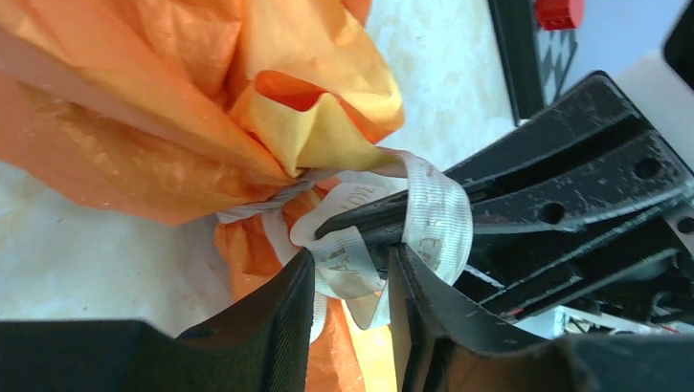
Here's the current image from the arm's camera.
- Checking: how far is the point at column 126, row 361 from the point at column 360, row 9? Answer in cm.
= 17.3
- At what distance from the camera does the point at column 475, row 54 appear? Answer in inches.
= 15.9
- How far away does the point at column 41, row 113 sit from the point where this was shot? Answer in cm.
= 10.2
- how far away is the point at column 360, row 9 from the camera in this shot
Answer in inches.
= 6.9
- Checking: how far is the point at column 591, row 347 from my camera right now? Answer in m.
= 0.032
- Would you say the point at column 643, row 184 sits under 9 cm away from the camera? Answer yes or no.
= no
